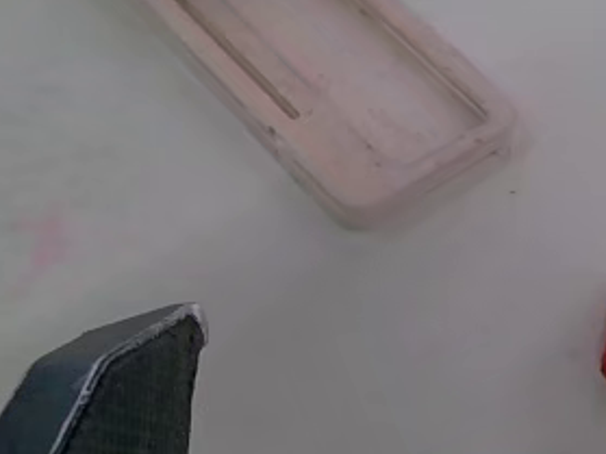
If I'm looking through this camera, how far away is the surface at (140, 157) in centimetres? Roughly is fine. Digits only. 21
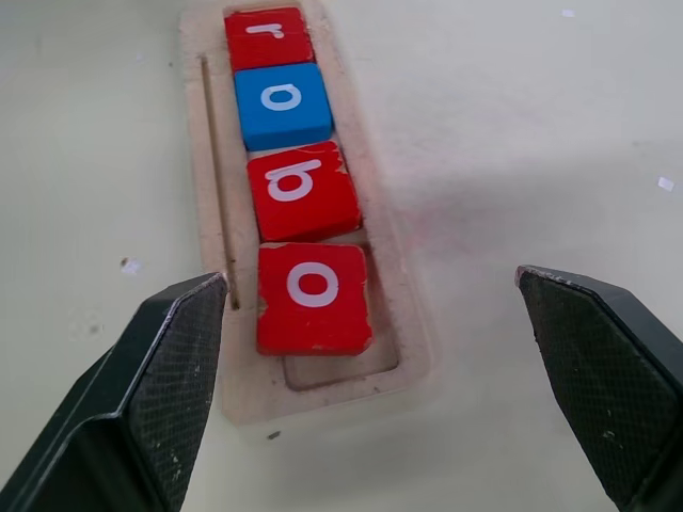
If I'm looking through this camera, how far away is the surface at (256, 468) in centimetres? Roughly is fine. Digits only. 11
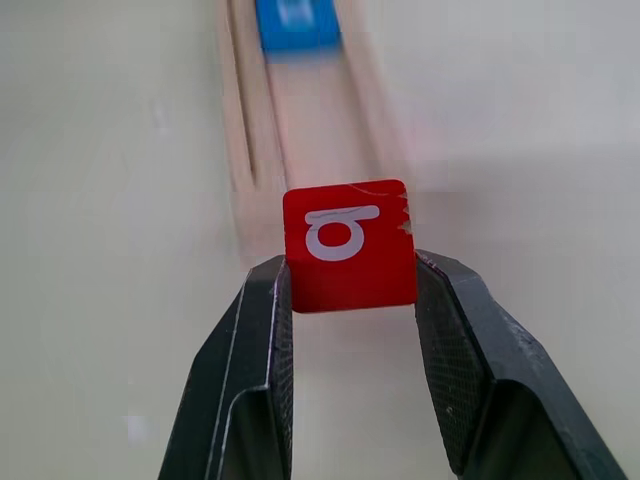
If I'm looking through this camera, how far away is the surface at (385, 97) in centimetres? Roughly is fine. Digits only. 15
